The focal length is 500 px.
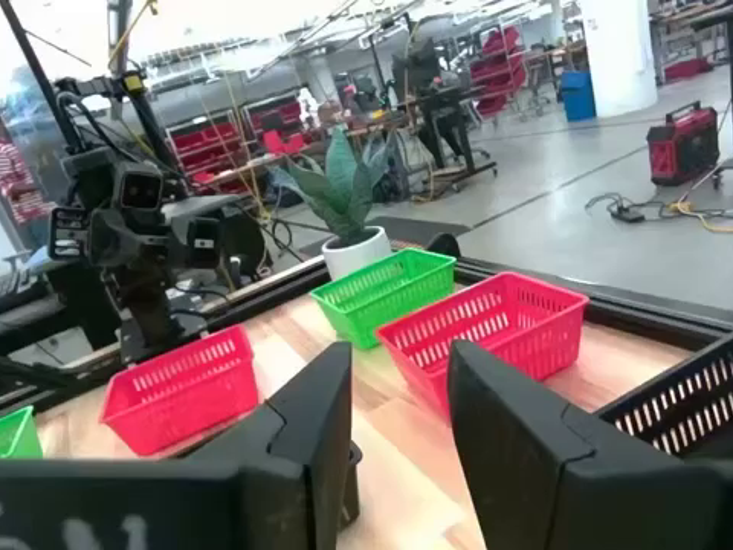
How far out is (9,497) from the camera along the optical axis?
0.106 ft

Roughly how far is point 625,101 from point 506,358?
3.983m

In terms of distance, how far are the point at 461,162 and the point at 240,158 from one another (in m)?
1.734

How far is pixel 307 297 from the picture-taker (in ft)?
2.618

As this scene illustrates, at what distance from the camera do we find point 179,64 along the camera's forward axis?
3274 millimetres

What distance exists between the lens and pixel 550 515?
6.3cm

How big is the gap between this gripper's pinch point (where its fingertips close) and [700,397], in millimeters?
292

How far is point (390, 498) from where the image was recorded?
0.330 m

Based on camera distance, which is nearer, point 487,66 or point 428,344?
point 428,344

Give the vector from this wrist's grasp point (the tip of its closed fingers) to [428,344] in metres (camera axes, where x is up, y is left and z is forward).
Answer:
(-0.048, -0.052, 0.365)

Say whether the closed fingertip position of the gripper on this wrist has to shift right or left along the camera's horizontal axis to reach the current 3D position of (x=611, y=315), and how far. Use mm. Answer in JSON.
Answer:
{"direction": "right", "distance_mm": 214}

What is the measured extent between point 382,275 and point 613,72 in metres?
3.780

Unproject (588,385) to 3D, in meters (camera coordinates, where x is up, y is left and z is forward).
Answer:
(-0.087, -0.174, 0.388)

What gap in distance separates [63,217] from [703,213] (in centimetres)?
248.5

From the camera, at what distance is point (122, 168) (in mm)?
552

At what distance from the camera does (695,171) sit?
8.329ft

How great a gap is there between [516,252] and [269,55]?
2.340 metres

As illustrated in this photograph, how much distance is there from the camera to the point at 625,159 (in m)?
3.339

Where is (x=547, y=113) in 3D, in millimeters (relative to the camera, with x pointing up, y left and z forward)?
(1422, -1595, 4376)

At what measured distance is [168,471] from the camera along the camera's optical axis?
0.032 meters

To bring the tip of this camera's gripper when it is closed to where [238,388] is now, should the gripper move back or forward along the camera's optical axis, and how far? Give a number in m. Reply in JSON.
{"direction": "forward", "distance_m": 0.396}

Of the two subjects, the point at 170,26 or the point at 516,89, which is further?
the point at 516,89

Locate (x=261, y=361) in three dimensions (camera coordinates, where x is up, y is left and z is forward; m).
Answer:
(-0.108, 0.131, 0.608)

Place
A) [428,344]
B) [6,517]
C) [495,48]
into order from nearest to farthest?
[6,517]
[428,344]
[495,48]

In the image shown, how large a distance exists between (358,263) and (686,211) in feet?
6.946

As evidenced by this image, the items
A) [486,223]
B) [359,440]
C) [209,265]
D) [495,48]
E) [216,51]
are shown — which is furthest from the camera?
[495,48]

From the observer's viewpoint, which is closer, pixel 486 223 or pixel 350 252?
pixel 350 252
